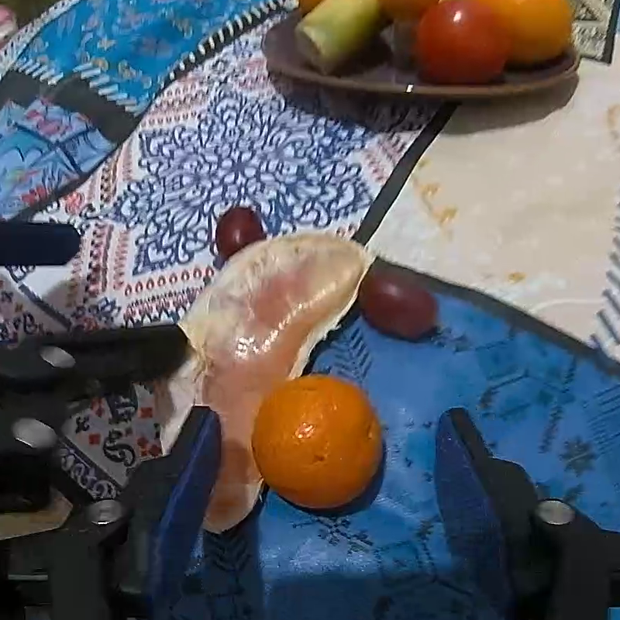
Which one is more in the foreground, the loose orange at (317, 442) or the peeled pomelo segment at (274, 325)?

the loose orange

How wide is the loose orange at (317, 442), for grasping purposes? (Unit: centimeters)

roughly 3.5 cm

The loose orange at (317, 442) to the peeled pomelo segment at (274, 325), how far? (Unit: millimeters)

roughly 48 mm

